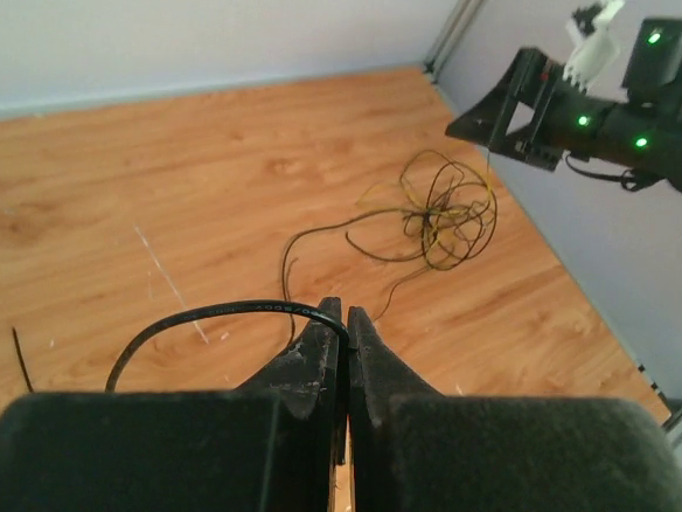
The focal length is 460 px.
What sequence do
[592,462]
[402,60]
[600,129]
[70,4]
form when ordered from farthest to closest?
[402,60], [70,4], [600,129], [592,462]

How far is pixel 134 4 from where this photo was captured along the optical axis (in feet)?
1.73

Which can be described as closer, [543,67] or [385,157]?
[543,67]

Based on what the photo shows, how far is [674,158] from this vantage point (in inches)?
14.07

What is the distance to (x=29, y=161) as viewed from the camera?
528 millimetres

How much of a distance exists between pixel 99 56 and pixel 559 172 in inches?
27.50

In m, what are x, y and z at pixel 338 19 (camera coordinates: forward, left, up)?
(0.695, 0.004, 0.362)

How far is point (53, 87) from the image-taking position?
56.3 cm

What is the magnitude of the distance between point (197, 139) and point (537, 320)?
1.766 ft

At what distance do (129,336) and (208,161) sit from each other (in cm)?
25.1

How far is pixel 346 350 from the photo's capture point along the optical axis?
0.10m

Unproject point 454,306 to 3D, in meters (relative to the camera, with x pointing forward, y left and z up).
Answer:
(0.615, -0.154, -0.069)

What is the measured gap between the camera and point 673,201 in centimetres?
62.8

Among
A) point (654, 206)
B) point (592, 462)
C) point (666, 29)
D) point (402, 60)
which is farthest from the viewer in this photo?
point (402, 60)

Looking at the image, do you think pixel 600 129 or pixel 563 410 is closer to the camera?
pixel 563 410

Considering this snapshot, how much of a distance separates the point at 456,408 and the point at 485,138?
48.8 centimetres

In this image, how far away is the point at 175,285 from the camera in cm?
51.1

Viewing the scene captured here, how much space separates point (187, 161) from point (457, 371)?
1.434 feet

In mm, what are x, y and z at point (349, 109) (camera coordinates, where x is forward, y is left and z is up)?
(741, -14, 238)

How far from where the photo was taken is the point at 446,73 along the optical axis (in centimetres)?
90.1

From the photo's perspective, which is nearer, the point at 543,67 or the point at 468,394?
the point at 543,67

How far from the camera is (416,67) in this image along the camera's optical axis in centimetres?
85.4

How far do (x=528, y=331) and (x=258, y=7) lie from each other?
0.58 meters
